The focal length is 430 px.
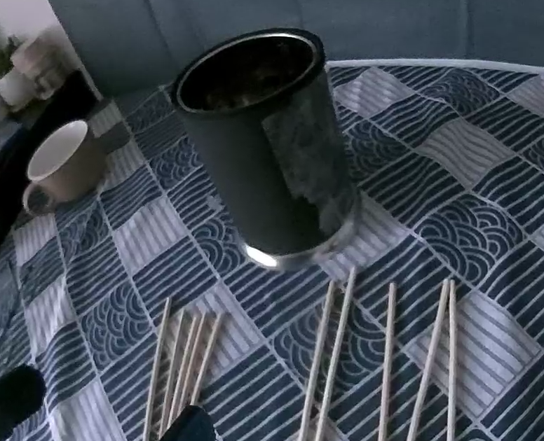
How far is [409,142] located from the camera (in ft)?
1.381

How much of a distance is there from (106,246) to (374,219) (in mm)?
293

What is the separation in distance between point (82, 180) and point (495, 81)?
518 millimetres

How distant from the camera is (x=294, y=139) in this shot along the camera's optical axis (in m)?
0.276

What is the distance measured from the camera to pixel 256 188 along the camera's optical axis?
0.300 meters

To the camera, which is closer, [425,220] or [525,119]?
[425,220]

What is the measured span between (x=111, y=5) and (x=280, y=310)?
0.513 meters

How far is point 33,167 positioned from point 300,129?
16.30 inches

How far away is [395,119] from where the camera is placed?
449 millimetres

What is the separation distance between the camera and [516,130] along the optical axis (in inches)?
15.49

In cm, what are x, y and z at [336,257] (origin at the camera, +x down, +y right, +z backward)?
(3.2, 5.5, -35.9)

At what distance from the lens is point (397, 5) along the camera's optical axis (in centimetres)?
44.9

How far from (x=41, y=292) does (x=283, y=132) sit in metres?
0.364

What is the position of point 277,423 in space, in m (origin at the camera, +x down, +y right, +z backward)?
(0.144, -0.001, -0.286)

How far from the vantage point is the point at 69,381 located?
14.40 inches

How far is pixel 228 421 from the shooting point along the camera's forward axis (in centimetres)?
29.9

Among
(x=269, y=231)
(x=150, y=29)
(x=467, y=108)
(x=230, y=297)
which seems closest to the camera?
(x=269, y=231)

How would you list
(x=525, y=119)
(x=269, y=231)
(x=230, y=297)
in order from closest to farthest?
(x=269, y=231), (x=230, y=297), (x=525, y=119)

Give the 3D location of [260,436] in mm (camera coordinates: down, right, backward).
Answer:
(153, -14, -284)

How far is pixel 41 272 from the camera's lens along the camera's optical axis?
1.563ft

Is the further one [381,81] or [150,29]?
[150,29]

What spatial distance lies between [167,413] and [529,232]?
13.32 inches

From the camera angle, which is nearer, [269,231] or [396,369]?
[396,369]
